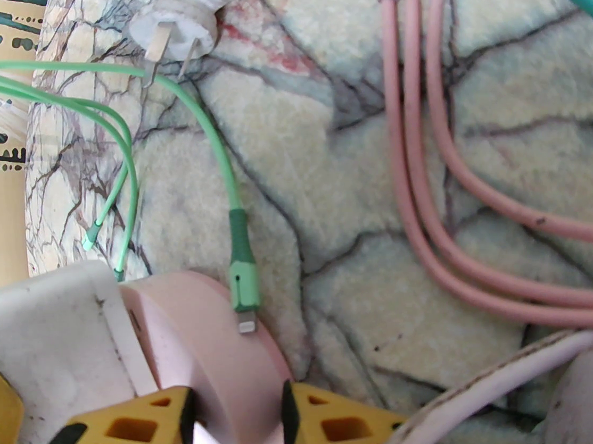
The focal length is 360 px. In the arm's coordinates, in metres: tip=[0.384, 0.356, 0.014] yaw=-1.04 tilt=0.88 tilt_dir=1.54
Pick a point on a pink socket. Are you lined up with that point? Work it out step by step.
Pink socket: pixel (222, 333)
Spot straight below the gripper: (251, 371)
Error right in the image ~ -0.011 m
Error up in the image ~ 0.009 m
Image right, in the arm's axes = (cos(yaw), sin(yaw)) = (cos(-1.04), sin(-1.04)) = (0.506, -0.862)
Image up, in the arm's axes = (-sin(yaw), cos(yaw)) = (0.862, 0.506)
Move = error right * image right + error up * image up = -0.011 * (0.506, -0.862) + 0.009 * (0.862, 0.506) = (0.002, 0.014) m
Target = tip + move = (0.384, 0.356) + (0.002, 0.014) = (0.386, 0.370) m
Length of the move = sqrt(0.002**2 + 0.014**2) = 0.014 m
Lined up (within 0.02 m)? 0.014 < 0.02, so yes
